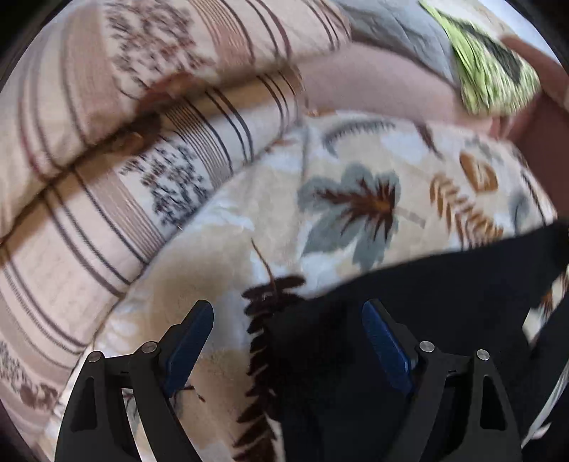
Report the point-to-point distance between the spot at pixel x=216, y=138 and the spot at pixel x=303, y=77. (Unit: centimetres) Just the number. 37.3
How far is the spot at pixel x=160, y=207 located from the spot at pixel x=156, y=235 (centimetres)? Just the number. 2.4
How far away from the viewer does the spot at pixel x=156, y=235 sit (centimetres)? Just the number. 16.3
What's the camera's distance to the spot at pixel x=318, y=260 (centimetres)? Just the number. 18.8
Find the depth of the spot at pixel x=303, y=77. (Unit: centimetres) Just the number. 41.9
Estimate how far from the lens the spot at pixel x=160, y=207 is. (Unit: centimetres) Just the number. 16.2
